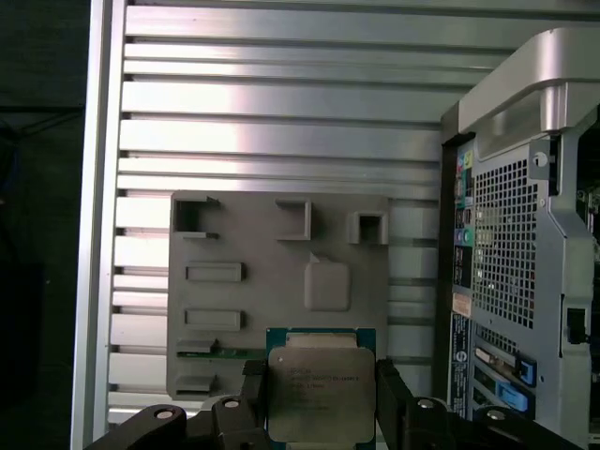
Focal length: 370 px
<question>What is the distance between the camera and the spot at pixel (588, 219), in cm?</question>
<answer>35 cm or so.</answer>
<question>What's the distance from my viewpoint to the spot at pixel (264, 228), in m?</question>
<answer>The camera is 0.37 m from the spot at pixel (264, 228).</answer>
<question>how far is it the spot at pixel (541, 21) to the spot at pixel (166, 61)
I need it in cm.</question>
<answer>Looks like 39 cm.</answer>
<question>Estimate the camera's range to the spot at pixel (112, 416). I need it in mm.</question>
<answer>That's 374 mm.</answer>
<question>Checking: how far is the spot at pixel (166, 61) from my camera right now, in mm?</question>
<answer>382 mm or so.</answer>
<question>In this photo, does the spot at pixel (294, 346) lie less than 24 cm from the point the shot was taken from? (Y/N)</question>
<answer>Y</answer>
